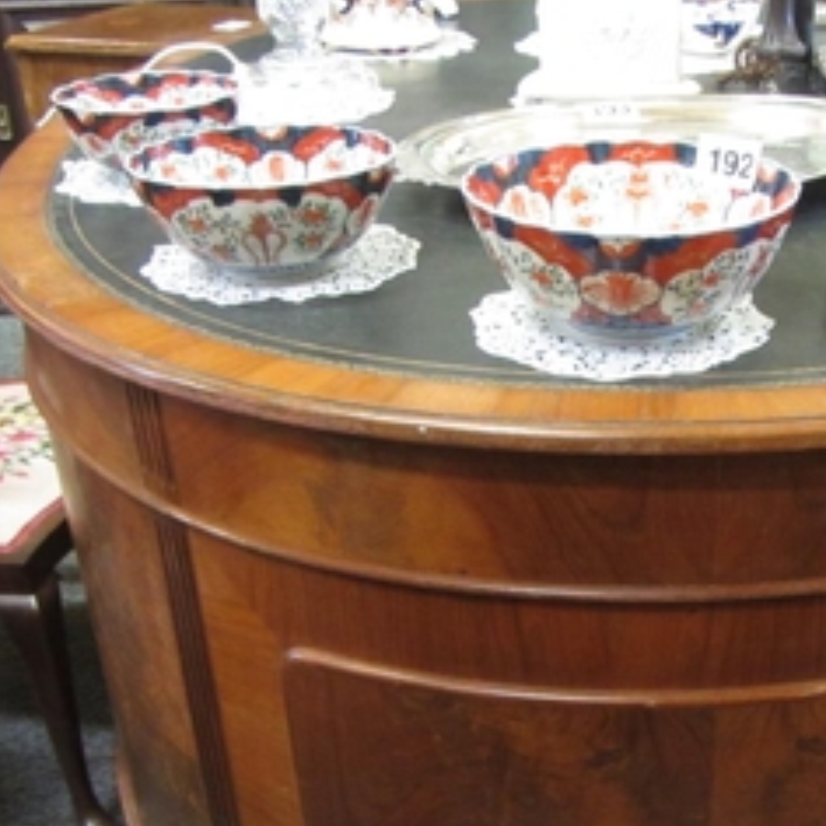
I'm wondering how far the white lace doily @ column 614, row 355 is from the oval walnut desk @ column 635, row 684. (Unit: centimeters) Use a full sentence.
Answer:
Going straight from the oval walnut desk @ column 635, row 684 to the white lace doily @ column 614, row 355 covers 25.5 cm.
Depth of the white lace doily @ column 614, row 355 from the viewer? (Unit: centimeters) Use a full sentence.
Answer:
The camera sees the white lace doily @ column 614, row 355 at a depth of 161.1 cm.
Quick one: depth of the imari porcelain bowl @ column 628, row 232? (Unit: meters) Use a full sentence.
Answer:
Relative to the camera, the imari porcelain bowl @ column 628, row 232 sits at a depth of 1.530 m.
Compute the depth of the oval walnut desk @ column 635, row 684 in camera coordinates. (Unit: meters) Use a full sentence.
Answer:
The distance from the camera to the oval walnut desk @ column 635, row 684 is 1.628 m.
